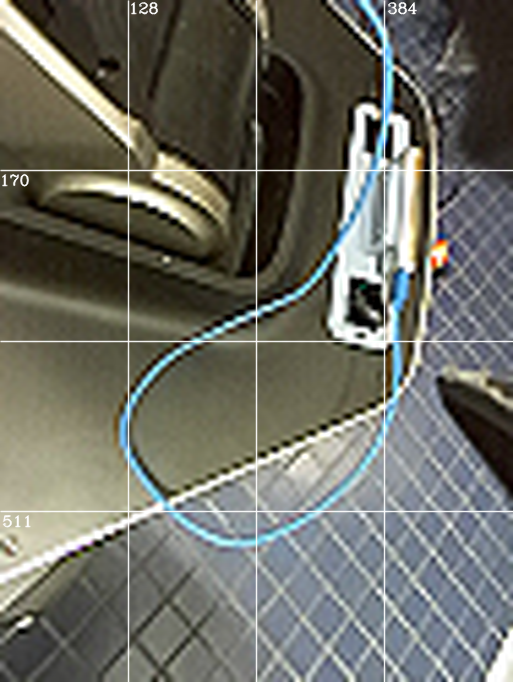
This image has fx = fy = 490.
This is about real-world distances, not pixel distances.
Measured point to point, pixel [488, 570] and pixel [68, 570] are 71.9 centimeters apart.
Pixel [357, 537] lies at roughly 73.2 centimeters from the camera.
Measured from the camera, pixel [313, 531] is 70.8 centimeters away.
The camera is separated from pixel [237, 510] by 67.1 centimeters.
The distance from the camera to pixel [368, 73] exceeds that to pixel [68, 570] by 8.9 centimeters.
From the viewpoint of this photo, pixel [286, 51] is 38.2 centimeters away.
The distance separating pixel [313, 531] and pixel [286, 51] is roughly 60.2 centimeters.
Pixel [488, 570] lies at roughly 81.1 centimeters from the camera.
